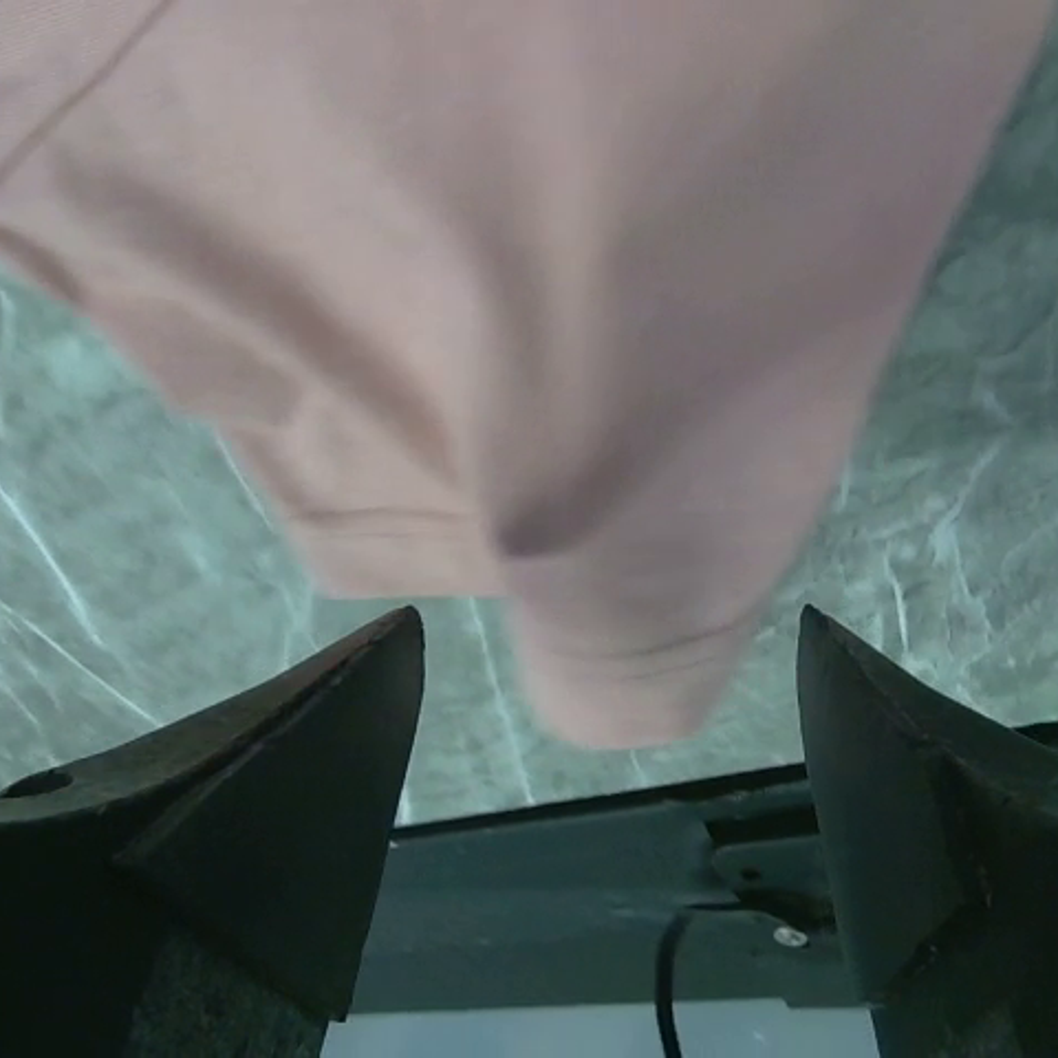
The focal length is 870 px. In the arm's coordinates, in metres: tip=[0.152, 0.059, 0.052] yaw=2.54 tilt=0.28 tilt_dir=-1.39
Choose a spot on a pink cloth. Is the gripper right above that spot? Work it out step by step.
Pink cloth: pixel (534, 287)
Spot straight below the gripper: (652, 492)
Offset right in the picture ≈ -0.023 m
Offset up in the picture ≈ 0.041 m
Picture right, in the arm's axes = (cos(yaw), sin(yaw)) = (cos(2.54), sin(2.54)) = (-0.824, 0.566)
Picture up, in the arm's axes = (-sin(yaw), cos(yaw)) = (-0.566, -0.824)
Move = offset right × picture right + offset up × picture up = -0.023 × (-0.824, 0.566) + 0.041 × (-0.566, -0.824) = (-0.004, -0.047) m
Goal = tip + move = (0.152, 0.059) + (-0.004, -0.047) = (0.148, 0.012) m
Distance to move = √((-0.004)² + (-0.047)²) = 0.047 m
Lined up (within 0.02 m)? 0.047 ≥ 0.02, so no
